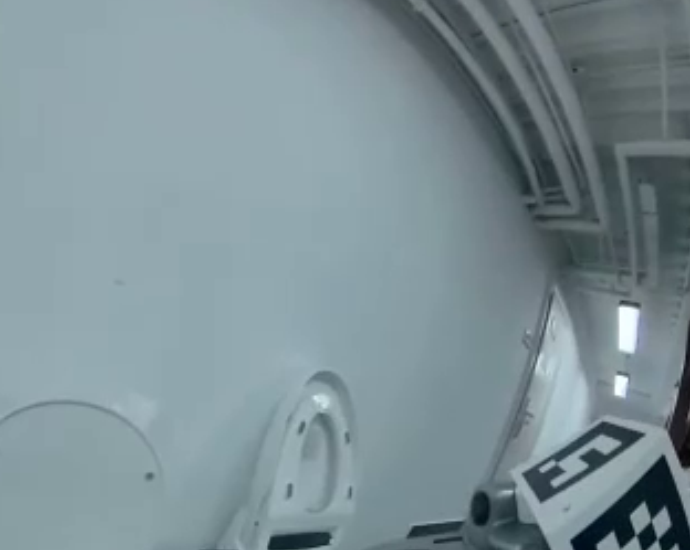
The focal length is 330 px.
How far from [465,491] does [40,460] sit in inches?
104.29

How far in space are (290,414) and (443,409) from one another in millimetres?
1172

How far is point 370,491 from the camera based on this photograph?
1372 millimetres

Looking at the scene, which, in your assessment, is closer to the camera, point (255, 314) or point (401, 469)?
point (255, 314)

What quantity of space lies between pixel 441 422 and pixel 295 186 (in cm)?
142.6

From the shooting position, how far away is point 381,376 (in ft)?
4.49

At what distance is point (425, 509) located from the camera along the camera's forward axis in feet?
5.84

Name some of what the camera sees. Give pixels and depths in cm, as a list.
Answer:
- raised lid (60, 495): 32.0 cm

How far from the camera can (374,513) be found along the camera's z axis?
4.647 feet

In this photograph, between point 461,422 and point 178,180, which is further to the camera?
point 461,422

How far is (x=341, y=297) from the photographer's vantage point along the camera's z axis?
1.20 m

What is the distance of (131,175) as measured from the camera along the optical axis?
726mm

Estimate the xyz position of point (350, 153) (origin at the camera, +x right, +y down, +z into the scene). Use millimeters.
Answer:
(32, -430, 1266)

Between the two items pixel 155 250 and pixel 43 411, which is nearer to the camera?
pixel 43 411

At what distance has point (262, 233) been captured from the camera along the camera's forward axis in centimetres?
98.2

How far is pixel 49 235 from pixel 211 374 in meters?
0.56

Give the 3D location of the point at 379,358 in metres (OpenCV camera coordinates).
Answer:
(0.145, 0.325, 1.355)

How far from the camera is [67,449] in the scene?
34.9 centimetres
